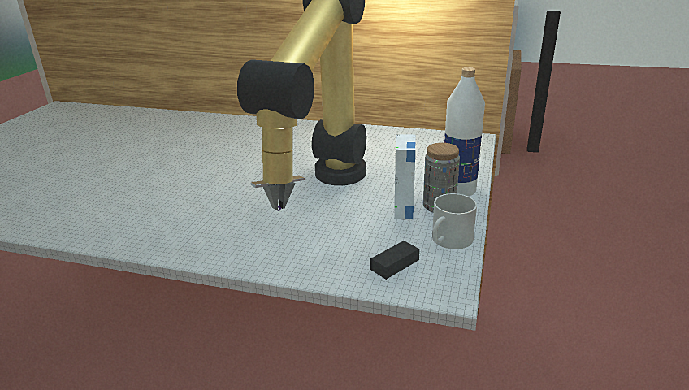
Measured from the camera, the farther of the spot at [182, 22] and the jar located at [440, 172] is the spot at [182, 22].
In the real scene, the bottle located at [465, 128] and the mug located at [454, 224] are separated by 0.3 m, point to point.
The depth at the box located at [405, 176] is 1.2 m.
From the lens, the mug located at [454, 224] is about 1.1 m away.
Measured from the camera, the bottle located at [465, 128] is 1.2 m away.
Taking depth into account, the spot at [462, 173] and the box located at [405, 176] are 0.2 m apart.
Measured in 3D, the distance from the spot at [366, 181] to the jar located at [440, 172] is 0.3 m.
The spot at [19, 129] is more remote from the camera than the spot at [450, 307] by 0.9 m.
